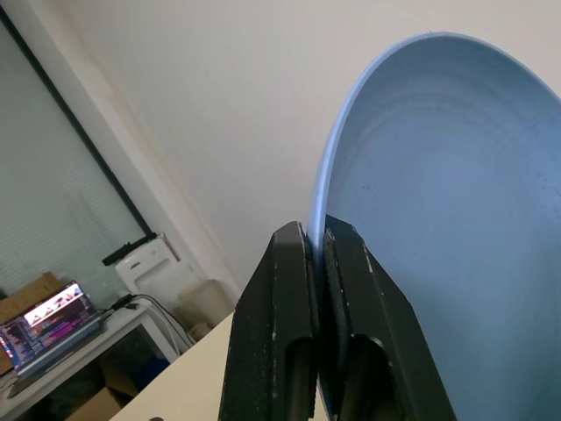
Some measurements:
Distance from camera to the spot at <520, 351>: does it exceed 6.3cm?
yes
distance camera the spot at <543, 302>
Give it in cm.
It's roughly 15.5cm from the lens.
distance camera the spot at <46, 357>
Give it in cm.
Depth: 119.8cm.
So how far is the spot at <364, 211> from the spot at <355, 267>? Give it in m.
The distance is about 0.056m.
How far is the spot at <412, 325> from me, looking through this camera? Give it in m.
0.063m or so.
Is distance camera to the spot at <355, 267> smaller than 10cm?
yes
